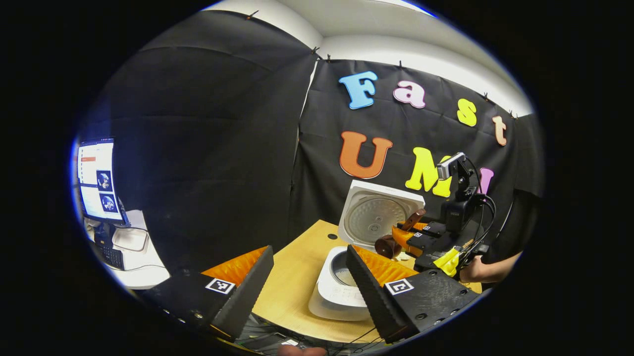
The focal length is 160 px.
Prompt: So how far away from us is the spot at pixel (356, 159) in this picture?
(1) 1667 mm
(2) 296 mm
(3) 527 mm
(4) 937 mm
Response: 4

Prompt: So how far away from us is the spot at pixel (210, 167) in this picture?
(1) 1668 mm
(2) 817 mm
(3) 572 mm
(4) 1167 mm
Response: 3

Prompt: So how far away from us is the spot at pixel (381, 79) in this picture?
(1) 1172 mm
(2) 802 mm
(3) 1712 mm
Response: 2

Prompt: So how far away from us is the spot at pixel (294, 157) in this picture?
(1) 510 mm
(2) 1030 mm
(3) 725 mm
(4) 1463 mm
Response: 2

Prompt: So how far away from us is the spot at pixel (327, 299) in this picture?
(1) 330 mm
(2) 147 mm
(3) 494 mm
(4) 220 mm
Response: 4

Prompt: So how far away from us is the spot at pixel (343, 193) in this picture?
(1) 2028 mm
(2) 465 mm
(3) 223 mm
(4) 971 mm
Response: 4

